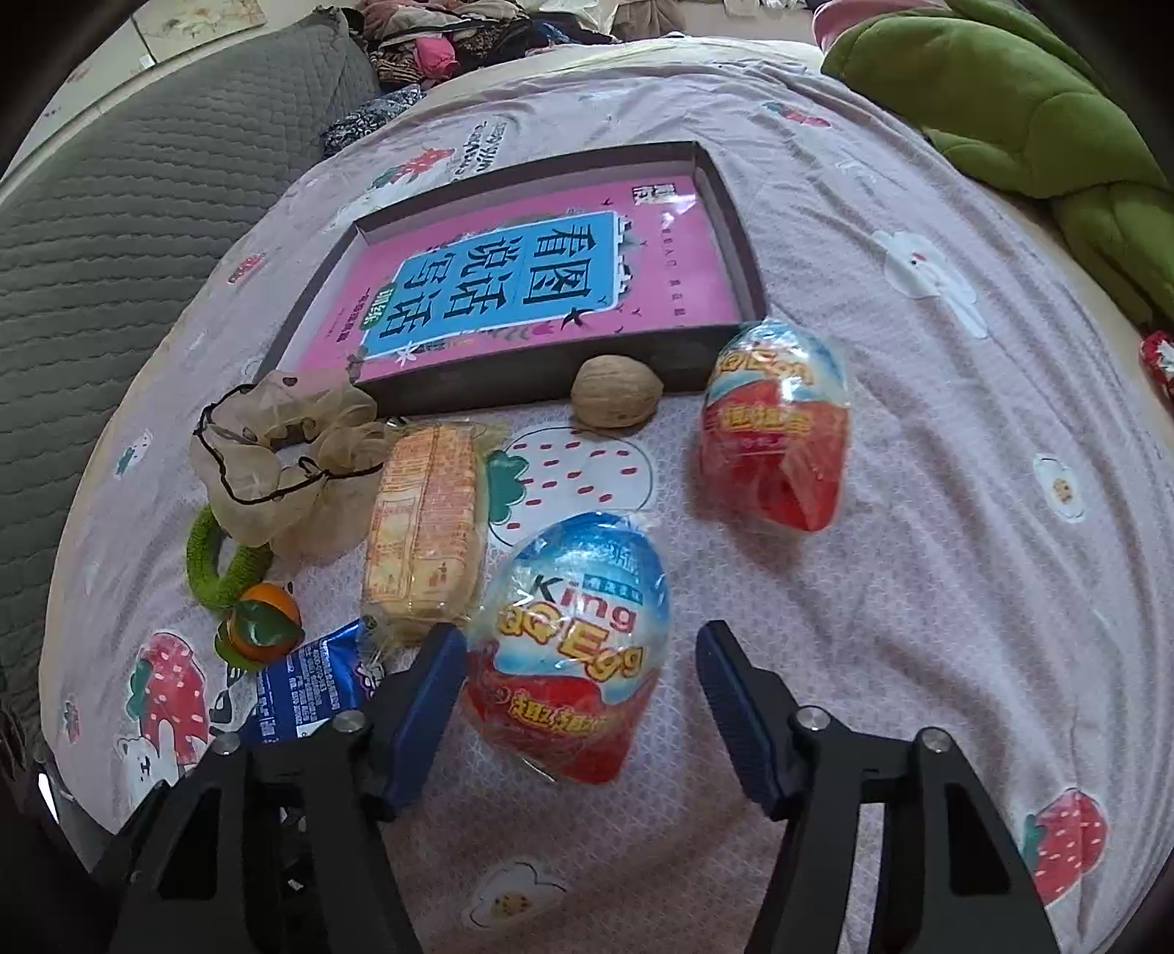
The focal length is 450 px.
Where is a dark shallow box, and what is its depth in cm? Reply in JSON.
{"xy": [737, 242], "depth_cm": 19.2}
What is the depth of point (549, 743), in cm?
9.8
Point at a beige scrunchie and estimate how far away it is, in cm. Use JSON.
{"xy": [287, 455], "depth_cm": 17.8}
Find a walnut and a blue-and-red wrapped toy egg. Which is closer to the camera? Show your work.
Walnut: at (616, 387), depth ≈ 16.3 cm
Blue-and-red wrapped toy egg: at (573, 631), depth ≈ 9.9 cm
Comparison: 9.9 < 16.3
Answer: blue-and-red wrapped toy egg
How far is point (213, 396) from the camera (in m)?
0.282
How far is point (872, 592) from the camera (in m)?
0.127
